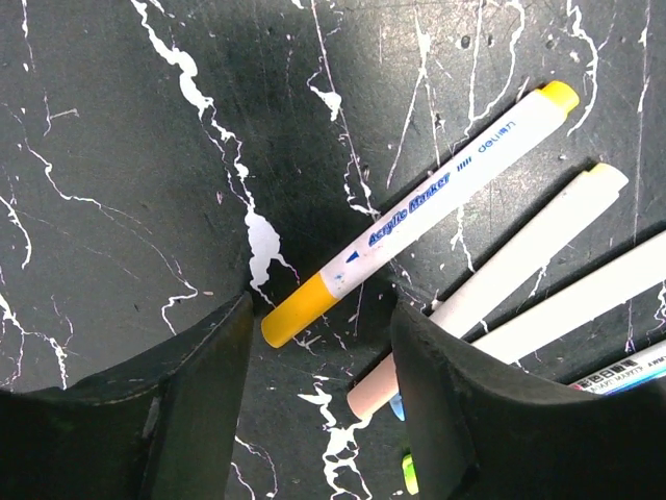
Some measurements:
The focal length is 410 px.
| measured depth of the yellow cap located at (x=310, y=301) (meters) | 0.140 |
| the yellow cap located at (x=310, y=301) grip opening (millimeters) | 12 |
